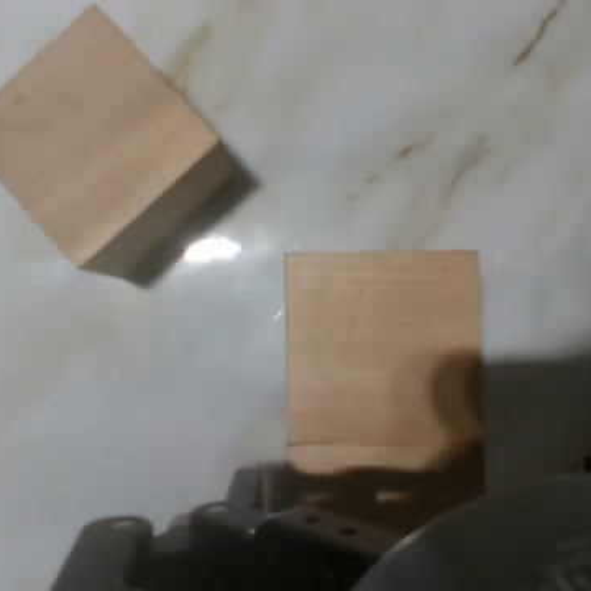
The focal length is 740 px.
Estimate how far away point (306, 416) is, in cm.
22.8
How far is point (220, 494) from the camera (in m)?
0.28
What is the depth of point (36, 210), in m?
0.23
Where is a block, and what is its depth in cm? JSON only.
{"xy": [89, 138], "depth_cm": 23.2}
